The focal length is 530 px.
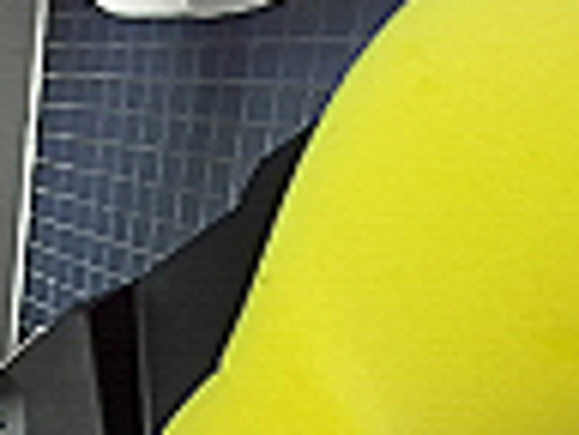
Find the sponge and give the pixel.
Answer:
(563, 232)

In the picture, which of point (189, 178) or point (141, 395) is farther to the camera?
point (189, 178)

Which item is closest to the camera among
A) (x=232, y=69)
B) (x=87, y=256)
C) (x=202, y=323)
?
(x=202, y=323)

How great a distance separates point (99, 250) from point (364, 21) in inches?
22.41

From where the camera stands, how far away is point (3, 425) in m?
0.507

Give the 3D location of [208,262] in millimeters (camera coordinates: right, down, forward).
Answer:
(-64, 37, 431)

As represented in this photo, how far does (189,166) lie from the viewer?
0.767 m

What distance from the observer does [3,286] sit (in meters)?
1.032

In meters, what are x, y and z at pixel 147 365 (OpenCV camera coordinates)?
(-0.121, 0.128, 0.463)

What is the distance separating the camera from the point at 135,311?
0.488 meters

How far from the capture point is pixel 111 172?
88.1 cm

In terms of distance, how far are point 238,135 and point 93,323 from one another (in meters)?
0.331

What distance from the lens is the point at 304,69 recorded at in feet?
2.114

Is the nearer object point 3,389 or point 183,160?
point 3,389

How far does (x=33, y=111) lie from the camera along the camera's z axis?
3.352 ft

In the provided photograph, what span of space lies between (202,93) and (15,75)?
444 millimetres

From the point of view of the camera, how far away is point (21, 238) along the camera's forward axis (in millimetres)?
1040

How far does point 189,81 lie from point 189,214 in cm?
18.6
